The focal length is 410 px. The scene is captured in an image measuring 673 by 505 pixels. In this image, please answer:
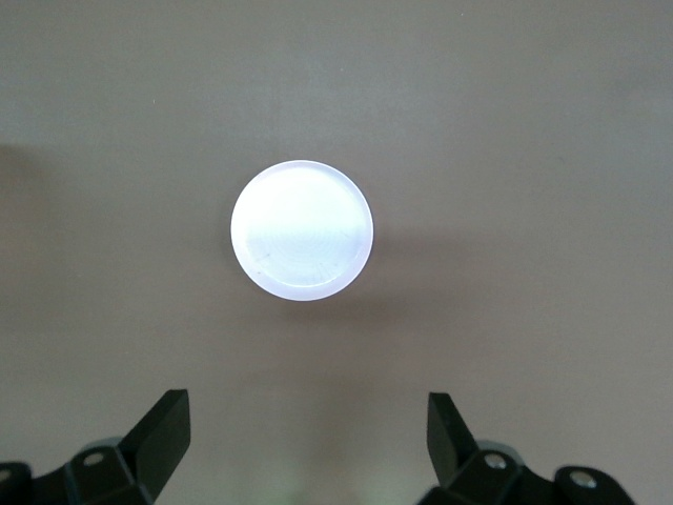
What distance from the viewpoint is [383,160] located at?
0.53 meters

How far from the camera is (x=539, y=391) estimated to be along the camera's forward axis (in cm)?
59.7

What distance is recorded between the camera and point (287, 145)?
1.713 feet

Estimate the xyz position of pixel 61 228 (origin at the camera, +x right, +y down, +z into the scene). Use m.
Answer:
(-0.375, -0.034, 0.544)

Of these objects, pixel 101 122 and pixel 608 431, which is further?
pixel 608 431

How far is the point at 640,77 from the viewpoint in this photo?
50.5cm

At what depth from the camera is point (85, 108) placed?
511 mm

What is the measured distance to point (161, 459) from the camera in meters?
0.13

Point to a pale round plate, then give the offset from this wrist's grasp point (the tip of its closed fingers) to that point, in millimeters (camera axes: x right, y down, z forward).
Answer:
[302, 230], offset (-38, -91, 377)

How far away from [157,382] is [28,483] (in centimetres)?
54.0

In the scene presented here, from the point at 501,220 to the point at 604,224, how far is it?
0.463ft

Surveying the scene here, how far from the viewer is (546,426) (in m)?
0.61

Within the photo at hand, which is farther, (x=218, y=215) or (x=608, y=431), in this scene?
(x=608, y=431)

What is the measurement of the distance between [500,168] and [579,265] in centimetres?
17.9

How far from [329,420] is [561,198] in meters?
0.45

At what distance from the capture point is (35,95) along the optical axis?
0.51 metres

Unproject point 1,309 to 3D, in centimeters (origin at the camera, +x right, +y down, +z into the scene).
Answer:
(-47.6, 7.9, 56.9)
